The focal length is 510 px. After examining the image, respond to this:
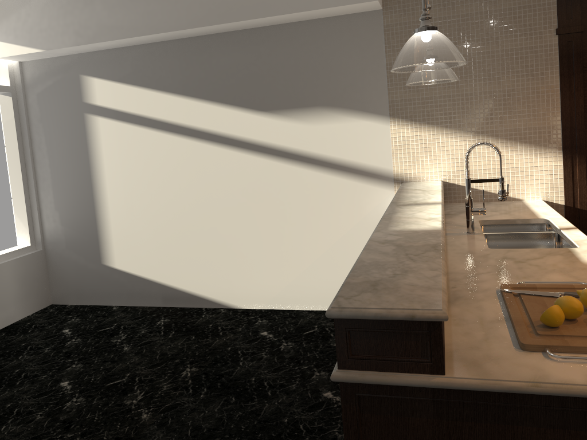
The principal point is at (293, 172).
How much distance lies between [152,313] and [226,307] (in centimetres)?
69

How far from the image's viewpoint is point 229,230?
15.1 feet

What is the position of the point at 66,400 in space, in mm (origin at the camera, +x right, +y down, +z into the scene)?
(-1444, 1453, 3224)

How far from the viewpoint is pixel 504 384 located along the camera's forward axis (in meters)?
1.29

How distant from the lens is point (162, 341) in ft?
13.2

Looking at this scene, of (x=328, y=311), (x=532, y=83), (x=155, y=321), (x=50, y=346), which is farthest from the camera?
(x=155, y=321)

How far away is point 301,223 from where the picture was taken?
440 cm

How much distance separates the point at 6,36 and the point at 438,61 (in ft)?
14.0

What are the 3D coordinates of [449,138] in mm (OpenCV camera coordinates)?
(1230, -262, 3986)

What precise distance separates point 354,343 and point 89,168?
164 inches

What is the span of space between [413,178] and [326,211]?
78 cm

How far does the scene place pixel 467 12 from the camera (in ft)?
12.6

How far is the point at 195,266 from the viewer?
473 cm

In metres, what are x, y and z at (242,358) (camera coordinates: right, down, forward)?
(-0.36, 1.33, 3.61)

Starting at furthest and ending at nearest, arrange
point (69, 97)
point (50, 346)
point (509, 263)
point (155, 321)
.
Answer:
1. point (69, 97)
2. point (155, 321)
3. point (50, 346)
4. point (509, 263)

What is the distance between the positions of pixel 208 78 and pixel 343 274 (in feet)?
6.86

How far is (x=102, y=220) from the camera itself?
4970 millimetres

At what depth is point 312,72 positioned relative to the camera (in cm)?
424

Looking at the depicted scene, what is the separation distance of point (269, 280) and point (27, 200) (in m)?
2.63

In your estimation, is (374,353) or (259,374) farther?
(259,374)

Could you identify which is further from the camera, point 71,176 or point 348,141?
point 71,176

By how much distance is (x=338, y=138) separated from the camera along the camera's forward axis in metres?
4.24
